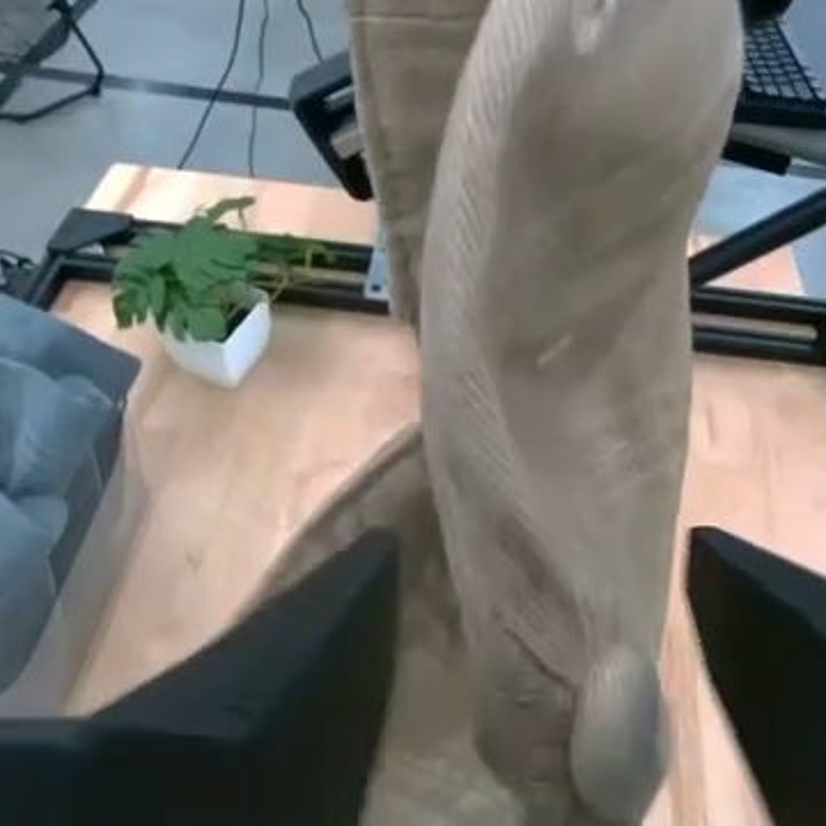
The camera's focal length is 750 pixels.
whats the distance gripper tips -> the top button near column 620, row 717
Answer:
about 0.037 m
